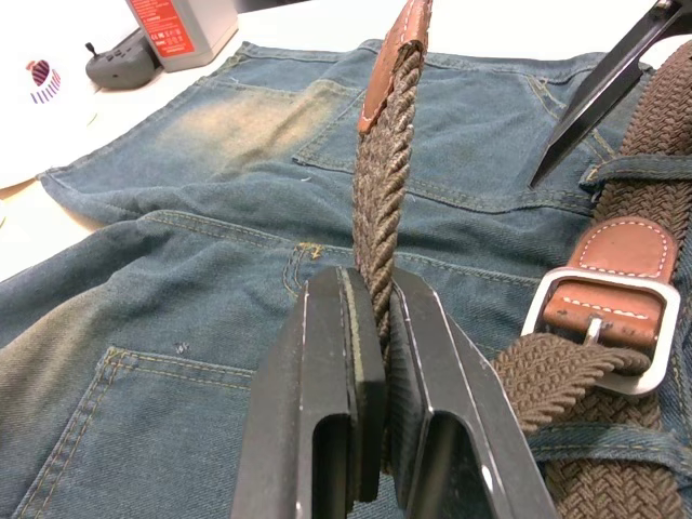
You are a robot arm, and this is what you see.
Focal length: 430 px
Out of pixel (228, 450) and the braided belt seen at (382, 207), the one further from the camera is pixel (228, 450).
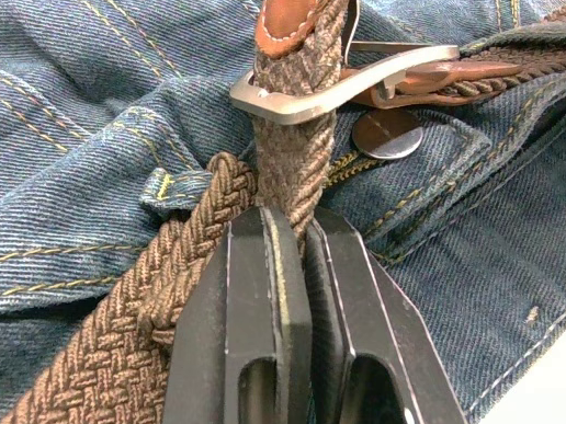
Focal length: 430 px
Out of the metal button seen at (386, 133) and the braided belt seen at (97, 375), the one further from the camera is the metal button.
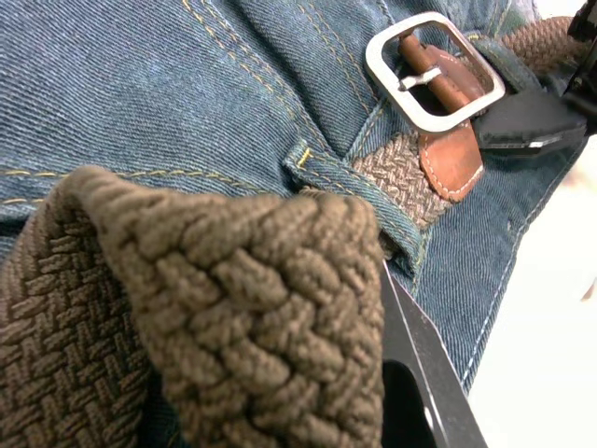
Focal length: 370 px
Out of pixel (379, 39) and the braided belt seen at (234, 309), the one further from the camera is pixel (379, 39).
